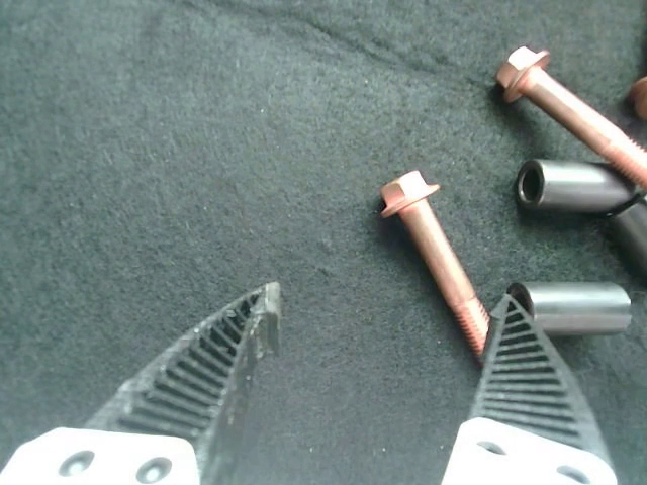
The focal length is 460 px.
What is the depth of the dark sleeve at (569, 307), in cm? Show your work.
Real size ≈ 1.7 cm
Edges: (569, 282), (569, 334)
Size in the image = 334 - 282 = 52 px
Depth = focal length · real size / size in the image = 460 · 1.7 / 52 = 15.0 cm
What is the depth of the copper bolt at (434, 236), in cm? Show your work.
Real size ≈ 5.3 cm
Edges: (395, 179), (484, 310)
Size in the image = √((484 - 395)² + (310 - 179)²) = 158 px
Depth = focal length · real size / size in the image = 460 · 5.3 / 158 = 15.4 cm
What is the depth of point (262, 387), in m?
0.147
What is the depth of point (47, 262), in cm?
14.7
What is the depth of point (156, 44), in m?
0.165
